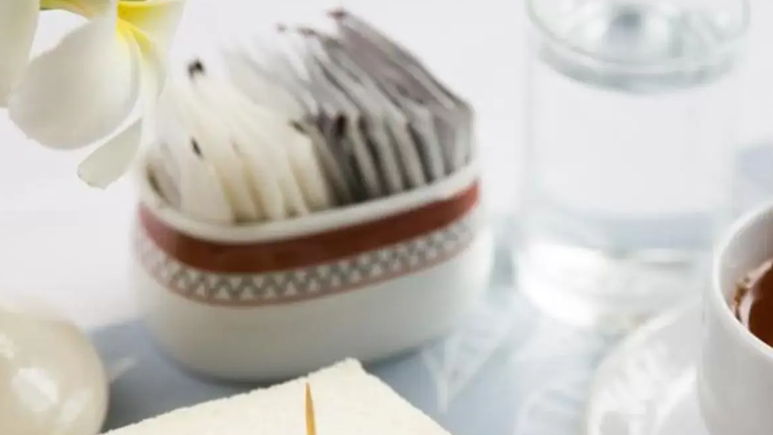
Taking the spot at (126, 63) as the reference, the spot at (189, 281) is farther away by 14 cm.
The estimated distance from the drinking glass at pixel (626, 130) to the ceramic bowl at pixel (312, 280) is 12 cm.
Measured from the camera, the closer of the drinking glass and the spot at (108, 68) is the spot at (108, 68).
